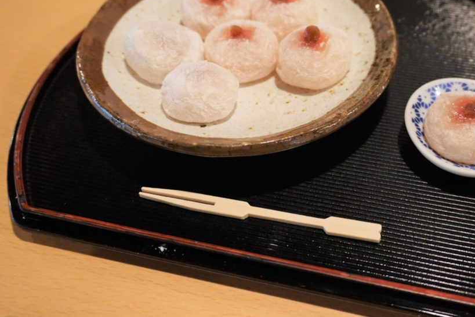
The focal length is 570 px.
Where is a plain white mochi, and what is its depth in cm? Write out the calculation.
Pixel: (160, 49)
Opposite edges: (124, 54), (202, 42)
Apparent size = √((202 - 124)² + (54 - 42)²) = 79 px
True size ≈ 5.1 cm
Depth = focal length · true size / apparent size = 570 · 5.1 / 79 = 36.8 cm
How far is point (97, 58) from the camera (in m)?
0.370
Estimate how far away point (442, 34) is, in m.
0.418
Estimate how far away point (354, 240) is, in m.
0.302
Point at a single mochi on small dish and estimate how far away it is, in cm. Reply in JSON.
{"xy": [467, 128], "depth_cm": 32.1}
